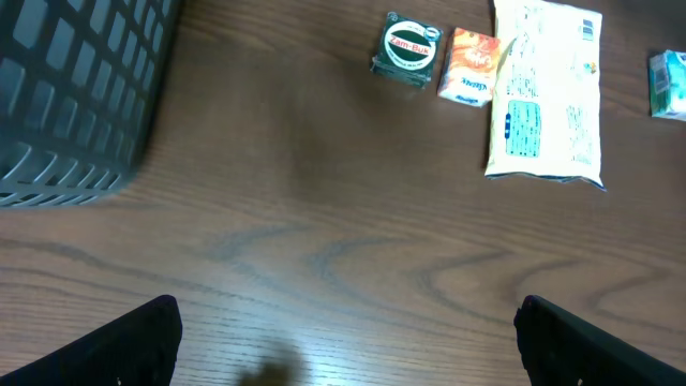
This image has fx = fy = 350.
Q1. Determine the axial distance between the fingertips and the barcode at (586, 28).
A1. 34.9 centimeters

Q2. need to line up on the packet at (547, 97), how much each way
A2. right: 21.2 centimeters; up: 0.4 centimeters

Q3. Identify whether the barcode at (586, 28) is left or right of the gripper in the image.
A3. right

Q4. To aim at the barcode at (586, 28), must I shift up or down in what my camera sees?
A4. up

Q5. What's the approach-axis offset to the packet at (547, 97) from the fingertips?
A5. 30.1 centimeters

